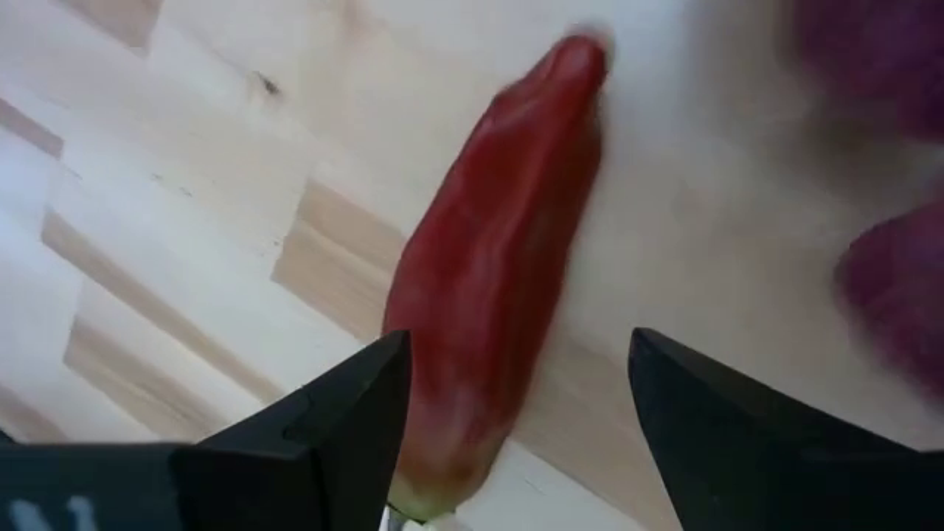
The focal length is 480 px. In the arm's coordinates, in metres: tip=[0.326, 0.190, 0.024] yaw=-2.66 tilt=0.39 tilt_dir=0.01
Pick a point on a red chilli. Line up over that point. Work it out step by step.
Red chilli: pixel (494, 280)
Spot straight below the gripper: (537, 328)
Error right in the picture: about -0.009 m
Error up in the picture: about 0.014 m
Picture right, in the arm's axes = (cos(yaw), sin(yaw)) = (cos(-2.66), sin(-2.66)) = (-0.886, -0.463)
Picture up, in the arm's axes = (-sin(yaw), cos(yaw)) = (0.463, -0.886)
Move = error right * picture right + error up * picture up = -0.009 * (-0.886, -0.463) + 0.014 * (0.463, -0.886) = (0.014, -0.008) m
Goal = tip + move = (0.326, 0.190) + (0.014, -0.008) = (0.340, 0.182) m
Distance to move = sqrt(0.014^2 + (-0.008)^2) = 0.016 m
Lined up to begin with (within 0.02 m)? 0.016 < 0.02, so yes
